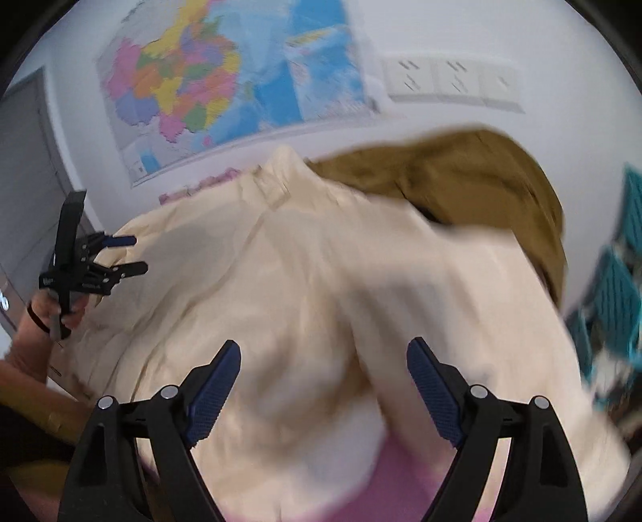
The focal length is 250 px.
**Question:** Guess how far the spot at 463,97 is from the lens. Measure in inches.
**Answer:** 11.6 inches

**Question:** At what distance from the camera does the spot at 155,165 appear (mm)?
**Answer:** 589 millimetres

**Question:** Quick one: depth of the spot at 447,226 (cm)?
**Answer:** 26.4 centimetres

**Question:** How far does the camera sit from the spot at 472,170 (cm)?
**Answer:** 26.2 centimetres

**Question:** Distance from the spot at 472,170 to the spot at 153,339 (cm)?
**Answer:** 44.5 centimetres

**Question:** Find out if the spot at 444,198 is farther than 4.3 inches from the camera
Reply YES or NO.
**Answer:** YES

